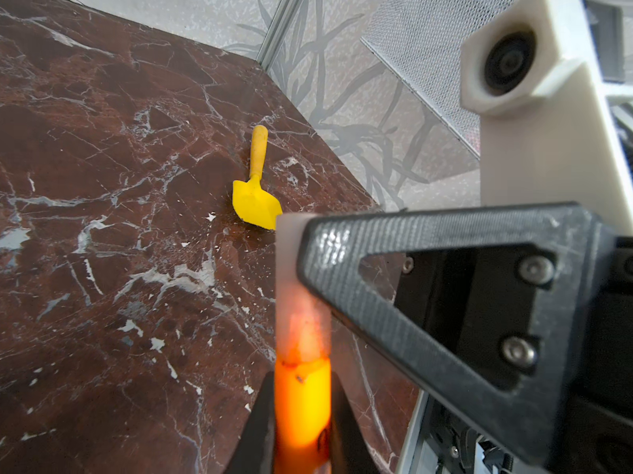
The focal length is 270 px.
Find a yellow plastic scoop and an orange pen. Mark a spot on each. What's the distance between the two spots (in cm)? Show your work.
Yellow plastic scoop: at (256, 206), depth: about 35.1 cm
Orange pen: at (303, 315), depth: about 6.6 cm
Gap in the image plane: about 8.3 cm
Depth gap = 35.1 - 6.6 = 28.5 cm
Distance = sqrt(gap in the image plane^2 + depth gap^2) = sqrt(8.3^2 + 28.5^2) = 29.7 cm
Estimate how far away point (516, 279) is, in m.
0.075
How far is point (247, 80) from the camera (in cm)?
59.0
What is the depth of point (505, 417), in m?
0.067
